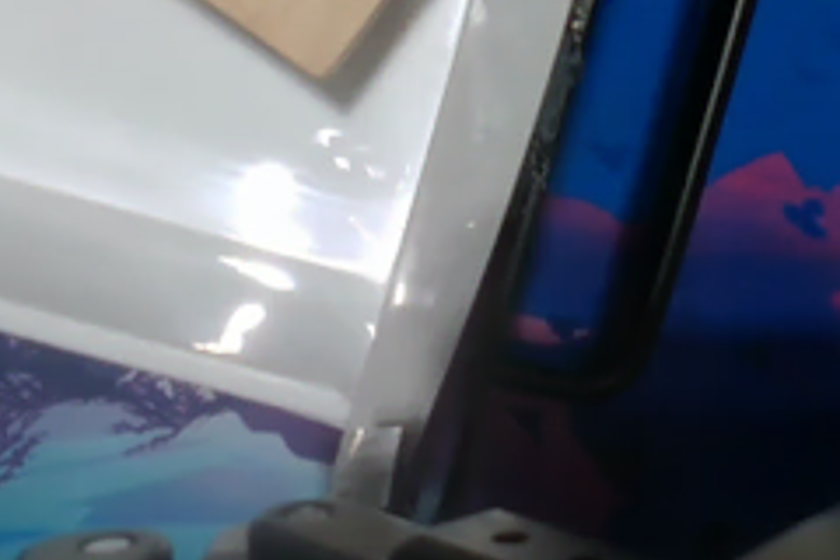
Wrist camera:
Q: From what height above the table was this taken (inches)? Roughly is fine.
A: 17 inches
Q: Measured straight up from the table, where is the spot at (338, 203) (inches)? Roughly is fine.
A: 4 inches
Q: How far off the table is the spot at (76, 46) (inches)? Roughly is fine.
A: 4 inches
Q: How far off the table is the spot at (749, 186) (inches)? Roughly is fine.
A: 0 inches
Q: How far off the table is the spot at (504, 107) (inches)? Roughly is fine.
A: 7 inches
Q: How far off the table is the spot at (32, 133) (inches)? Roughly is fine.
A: 4 inches
